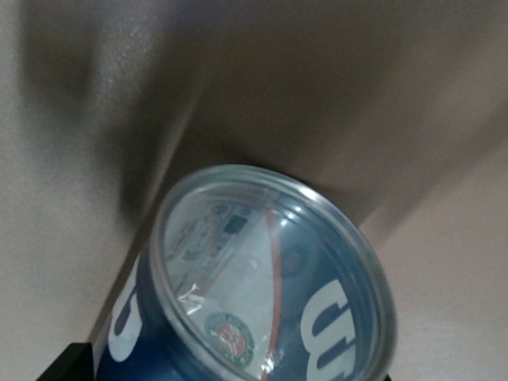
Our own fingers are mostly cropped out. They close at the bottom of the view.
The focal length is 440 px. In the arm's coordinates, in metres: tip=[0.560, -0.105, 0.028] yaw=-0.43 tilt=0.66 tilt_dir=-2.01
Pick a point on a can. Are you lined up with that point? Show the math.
Can: at (253, 325)
Going straight down, the gripper lands at: (226, 288)
Gap right in the image ≈ 0.012 m
Gap up in the image ≈ 0.018 m (measured in the arm's xy plane; from this camera angle, the point appears below the landing spot)
Image right, in the arm's axes = (cos(yaw), sin(yaw)) = (cos(-0.43), sin(-0.43)) = (0.909, -0.417)
Image up, in the arm's axes = (-sin(yaw), cos(yaw)) = (0.417, 0.909)
Move = gap right × image right + gap up × image up = 0.012 × (0.909, -0.417) + 0.018 × (0.417, 0.909) = (0.018, 0.011) m
New position = tip + move = (0.560, -0.105) + (0.018, 0.011) = (0.578, -0.094) m
Length of the move = √(0.018² + 0.011²) = 0.021 m
Lined up (within 0.02 m)? 0.021 ≥ 0.02, so no
